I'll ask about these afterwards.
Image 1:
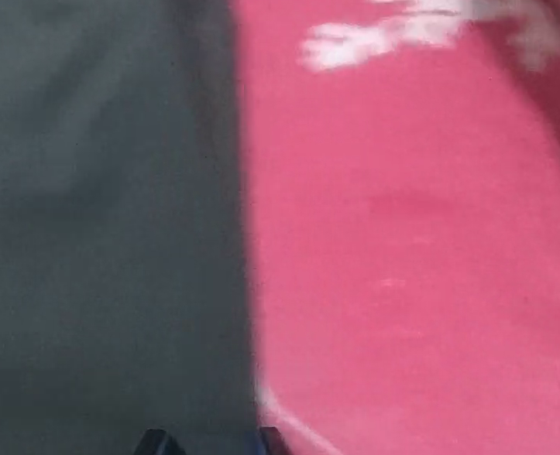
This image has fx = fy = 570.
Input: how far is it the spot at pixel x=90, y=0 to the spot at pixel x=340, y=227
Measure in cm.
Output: around 15.4cm
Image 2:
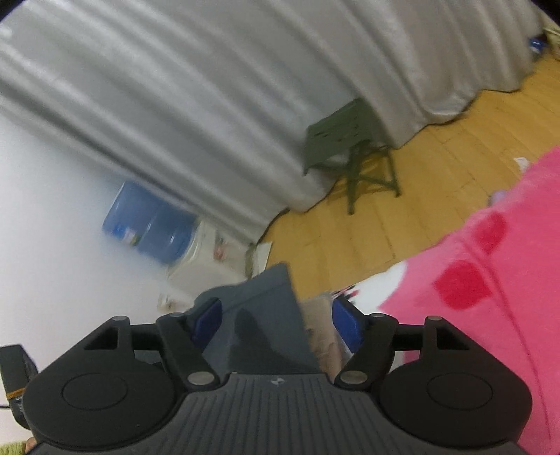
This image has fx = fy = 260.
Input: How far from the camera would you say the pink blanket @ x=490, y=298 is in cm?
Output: around 14.6cm
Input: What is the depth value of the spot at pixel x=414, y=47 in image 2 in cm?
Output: around 65.3cm
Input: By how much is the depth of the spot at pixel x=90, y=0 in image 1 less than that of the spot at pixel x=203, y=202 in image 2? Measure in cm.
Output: 92.0cm
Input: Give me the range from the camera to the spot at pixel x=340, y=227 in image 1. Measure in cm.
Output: around 18.9cm
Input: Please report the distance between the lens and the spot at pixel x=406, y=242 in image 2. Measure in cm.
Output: around 74.9cm
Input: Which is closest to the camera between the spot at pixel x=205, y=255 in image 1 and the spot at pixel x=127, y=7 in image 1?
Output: the spot at pixel x=205, y=255 in image 1
